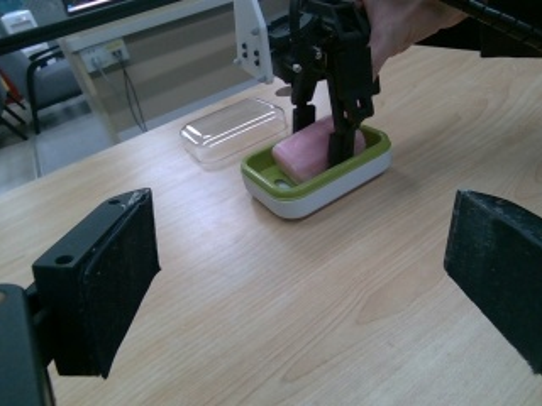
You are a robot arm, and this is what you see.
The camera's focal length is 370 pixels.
The point at <46, 298> has a depth from the camera of 65 mm.
The soap at <310, 151> has a depth from the camera of 342 mm.
The point at <165, 107> has a depth from the camera of 1605 mm.
The dish at <312, 190> has a depth from the camera of 320 mm.
The point at <243, 26> has a depth from the camera of 276 mm.
The point at <173, 98> has a depth from the camera of 1604 mm.
